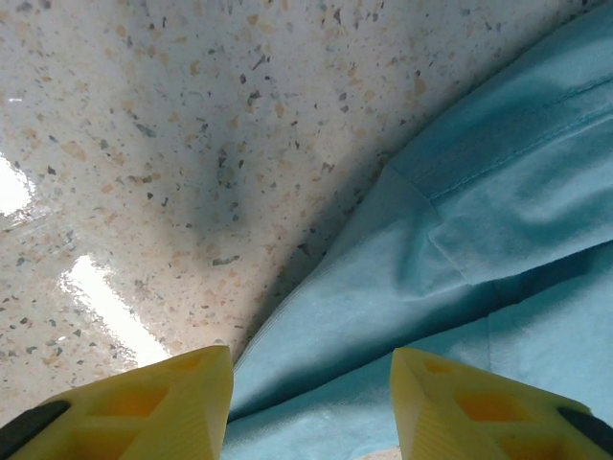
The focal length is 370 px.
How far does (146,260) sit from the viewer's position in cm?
10.4

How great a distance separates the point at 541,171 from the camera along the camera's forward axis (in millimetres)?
105

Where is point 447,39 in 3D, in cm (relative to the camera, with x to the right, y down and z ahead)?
(3.8, -5.0, 9.8)

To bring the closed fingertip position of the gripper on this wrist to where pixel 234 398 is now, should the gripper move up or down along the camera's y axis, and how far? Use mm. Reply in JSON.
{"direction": "down", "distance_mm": 25}

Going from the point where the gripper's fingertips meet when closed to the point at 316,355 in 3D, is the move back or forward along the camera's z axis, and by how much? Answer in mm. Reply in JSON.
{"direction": "forward", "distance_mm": 36}

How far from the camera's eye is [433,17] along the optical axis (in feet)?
0.311

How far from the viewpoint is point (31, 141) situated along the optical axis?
8.5 centimetres

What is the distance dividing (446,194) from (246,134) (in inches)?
2.16

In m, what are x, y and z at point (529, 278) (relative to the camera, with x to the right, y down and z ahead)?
(0.079, 0.017, 0.130)

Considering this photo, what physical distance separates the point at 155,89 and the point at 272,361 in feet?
0.295

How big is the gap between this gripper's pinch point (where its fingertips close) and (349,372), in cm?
4.7

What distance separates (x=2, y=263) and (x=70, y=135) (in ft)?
0.128

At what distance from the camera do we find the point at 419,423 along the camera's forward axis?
2.84 inches

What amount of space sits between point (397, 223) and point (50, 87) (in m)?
0.089

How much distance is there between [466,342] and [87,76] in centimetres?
13.5

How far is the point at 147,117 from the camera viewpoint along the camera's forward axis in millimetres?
88

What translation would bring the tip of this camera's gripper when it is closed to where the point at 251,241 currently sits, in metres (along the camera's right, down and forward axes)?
(-0.017, -0.031, 0.017)

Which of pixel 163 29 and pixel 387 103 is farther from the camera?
pixel 387 103

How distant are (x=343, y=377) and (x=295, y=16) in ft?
0.372

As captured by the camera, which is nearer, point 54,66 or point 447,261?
point 54,66

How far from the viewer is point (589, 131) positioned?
0.104m

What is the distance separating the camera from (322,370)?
133 millimetres

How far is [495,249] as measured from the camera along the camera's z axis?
109mm

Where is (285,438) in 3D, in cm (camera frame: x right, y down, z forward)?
(-0.7, 7.3, 12.9)
